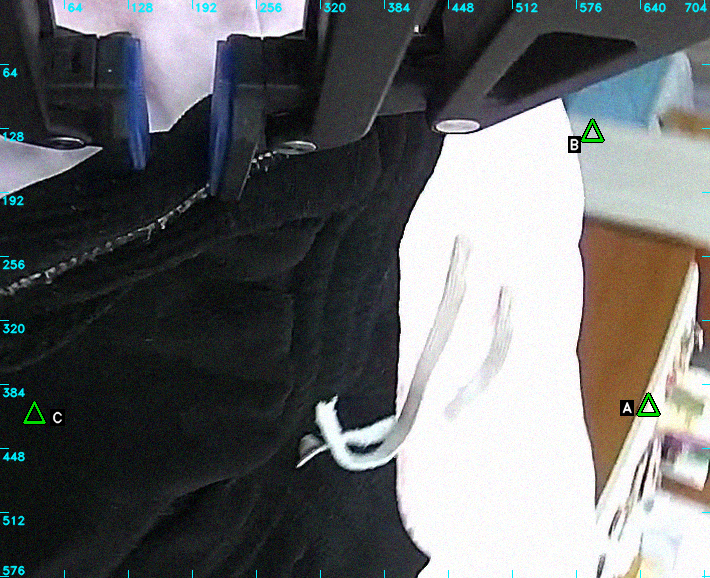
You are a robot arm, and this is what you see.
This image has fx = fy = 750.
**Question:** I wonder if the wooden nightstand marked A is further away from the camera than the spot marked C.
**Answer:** Yes

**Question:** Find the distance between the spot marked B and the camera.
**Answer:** Around 194.9 centimetres

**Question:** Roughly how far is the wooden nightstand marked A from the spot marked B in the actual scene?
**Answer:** Around 86.9 centimetres

